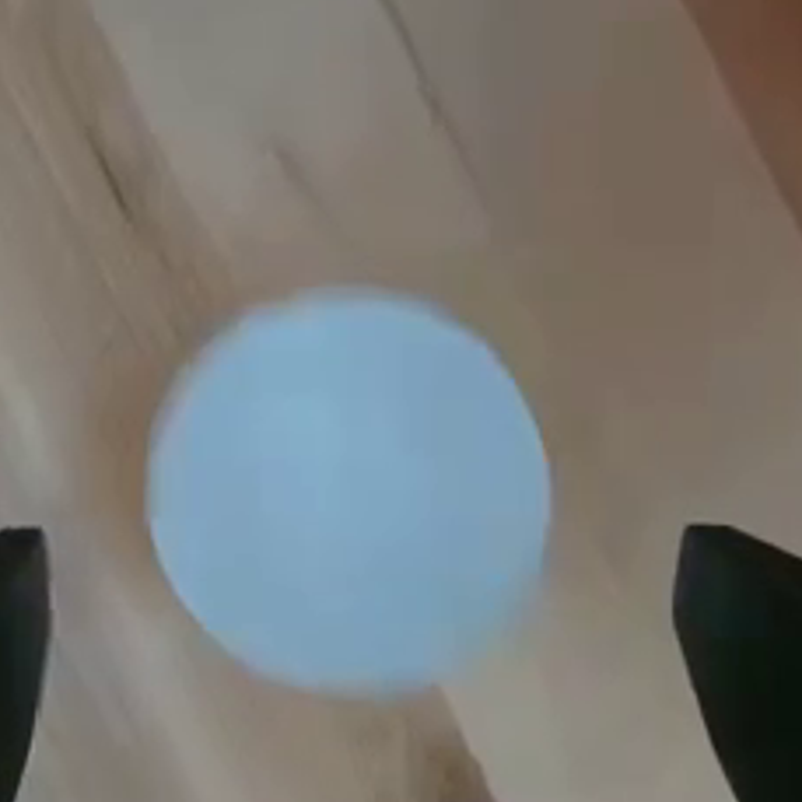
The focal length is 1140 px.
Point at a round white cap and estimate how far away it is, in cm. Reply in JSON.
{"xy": [351, 471], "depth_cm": 12.6}
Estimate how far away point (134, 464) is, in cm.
19.5
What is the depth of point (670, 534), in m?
0.190
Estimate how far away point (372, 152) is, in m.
0.190
